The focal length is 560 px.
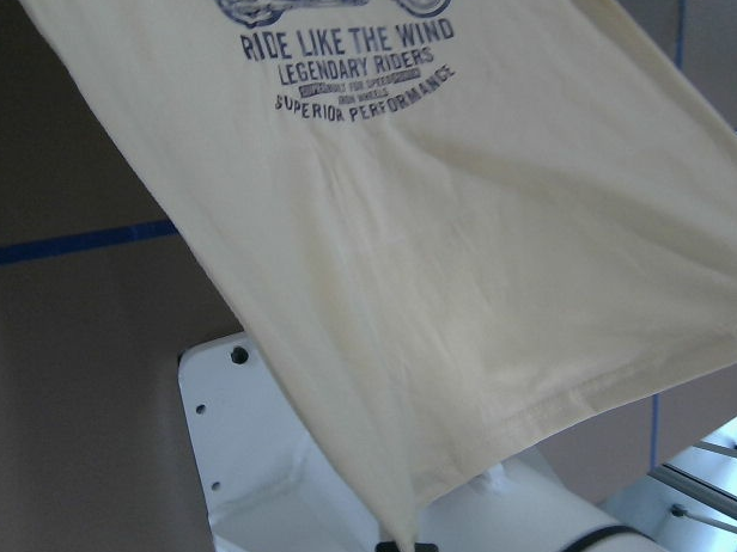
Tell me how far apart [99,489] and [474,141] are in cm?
32.2

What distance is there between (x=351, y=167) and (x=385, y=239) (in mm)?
50

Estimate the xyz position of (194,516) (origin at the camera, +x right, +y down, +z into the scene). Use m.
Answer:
(-0.117, 0.162, 0.373)

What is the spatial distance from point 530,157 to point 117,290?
271 mm

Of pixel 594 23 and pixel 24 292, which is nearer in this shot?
pixel 24 292

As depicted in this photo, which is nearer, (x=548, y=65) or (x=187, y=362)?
(x=187, y=362)

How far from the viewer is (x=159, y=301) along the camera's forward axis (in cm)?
34.0

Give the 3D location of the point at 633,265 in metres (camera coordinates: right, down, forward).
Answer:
(0.169, -0.006, 0.355)

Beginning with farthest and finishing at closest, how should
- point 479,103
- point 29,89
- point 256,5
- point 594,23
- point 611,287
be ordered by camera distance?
point 594,23, point 479,103, point 611,287, point 256,5, point 29,89

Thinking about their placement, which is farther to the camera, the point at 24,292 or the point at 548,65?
the point at 548,65

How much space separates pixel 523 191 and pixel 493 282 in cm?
6.6

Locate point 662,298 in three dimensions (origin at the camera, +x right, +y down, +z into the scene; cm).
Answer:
(18.5, 1.4, 35.0)

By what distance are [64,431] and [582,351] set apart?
307 millimetres

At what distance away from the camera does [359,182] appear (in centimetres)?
34.1

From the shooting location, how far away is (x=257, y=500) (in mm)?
371

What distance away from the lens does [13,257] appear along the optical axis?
30.1 cm

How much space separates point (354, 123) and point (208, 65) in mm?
92

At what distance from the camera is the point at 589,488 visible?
1.949 ft

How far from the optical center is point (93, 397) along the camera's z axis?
1.084 ft

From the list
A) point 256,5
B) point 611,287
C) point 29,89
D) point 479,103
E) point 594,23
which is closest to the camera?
point 29,89

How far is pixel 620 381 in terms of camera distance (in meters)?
0.325

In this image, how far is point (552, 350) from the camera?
1.060ft

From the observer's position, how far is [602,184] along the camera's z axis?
0.360m
